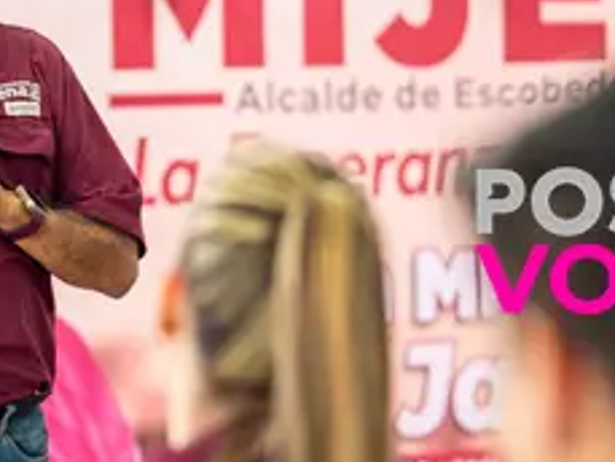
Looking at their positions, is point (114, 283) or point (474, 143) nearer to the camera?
point (114, 283)

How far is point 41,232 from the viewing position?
6187mm

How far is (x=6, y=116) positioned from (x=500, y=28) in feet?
5.73

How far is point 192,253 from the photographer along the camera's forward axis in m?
4.12

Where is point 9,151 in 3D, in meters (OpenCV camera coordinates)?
(-0.47, -0.12, 6.37)

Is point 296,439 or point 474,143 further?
point 474,143

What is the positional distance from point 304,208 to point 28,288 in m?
2.26

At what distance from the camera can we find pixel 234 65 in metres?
7.57

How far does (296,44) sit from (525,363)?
522 cm

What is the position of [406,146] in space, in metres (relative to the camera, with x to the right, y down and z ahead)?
(0.19, -0.16, 7.81)

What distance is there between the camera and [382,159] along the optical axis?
777cm

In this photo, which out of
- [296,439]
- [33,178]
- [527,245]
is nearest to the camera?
[527,245]

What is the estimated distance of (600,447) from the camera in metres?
2.37

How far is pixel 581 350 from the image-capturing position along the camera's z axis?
94.2 inches

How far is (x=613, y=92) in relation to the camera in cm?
245

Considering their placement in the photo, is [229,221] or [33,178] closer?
[229,221]

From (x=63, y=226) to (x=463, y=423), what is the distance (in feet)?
5.90

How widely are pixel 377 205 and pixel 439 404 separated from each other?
0.42 m

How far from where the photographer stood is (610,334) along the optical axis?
7.82ft

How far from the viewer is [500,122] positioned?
7.92 meters

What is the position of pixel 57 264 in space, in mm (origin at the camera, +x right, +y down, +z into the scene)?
(-386, 52, 6293)

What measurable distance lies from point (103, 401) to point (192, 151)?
516 mm

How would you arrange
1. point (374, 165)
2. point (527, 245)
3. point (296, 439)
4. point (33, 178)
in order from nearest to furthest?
point (527, 245), point (296, 439), point (33, 178), point (374, 165)
